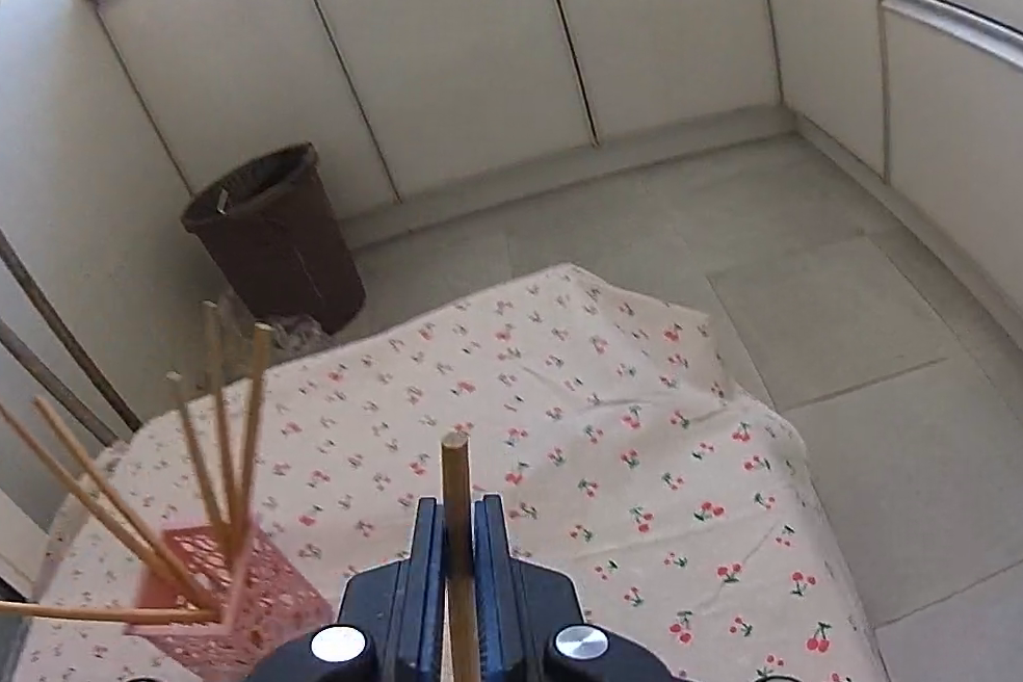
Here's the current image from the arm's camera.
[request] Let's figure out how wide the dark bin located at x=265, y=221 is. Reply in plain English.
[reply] I'd say 21.6 centimetres.
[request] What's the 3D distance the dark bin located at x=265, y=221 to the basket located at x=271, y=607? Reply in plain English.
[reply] About 75.2 centimetres, straight-line.
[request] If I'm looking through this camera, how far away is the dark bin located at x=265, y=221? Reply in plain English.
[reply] Close to 95.8 centimetres.
